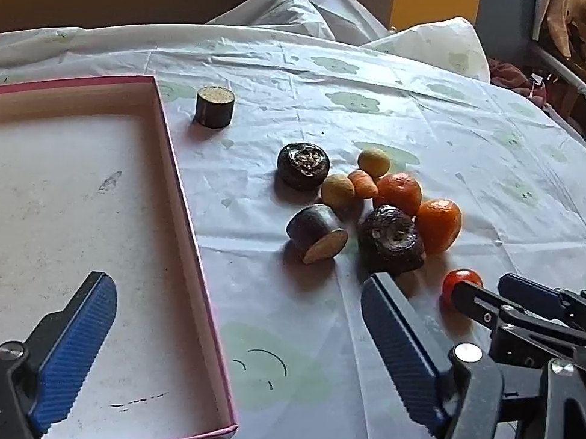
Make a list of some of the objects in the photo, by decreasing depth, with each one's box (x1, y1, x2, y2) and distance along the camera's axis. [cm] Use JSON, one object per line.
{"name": "dark eggplant piece", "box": [194, 86, 235, 129], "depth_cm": 32.3}
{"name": "small brown potato", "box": [357, 147, 391, 180], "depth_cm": 30.3}
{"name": "dark eggplant piece", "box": [277, 143, 330, 191], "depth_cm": 27.9}
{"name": "small brown potato", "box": [321, 173, 355, 210], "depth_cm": 26.6}
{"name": "dark eggplant piece", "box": [358, 205, 425, 275], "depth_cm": 22.5}
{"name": "dark eggplant piece", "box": [286, 204, 348, 264], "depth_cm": 22.0}

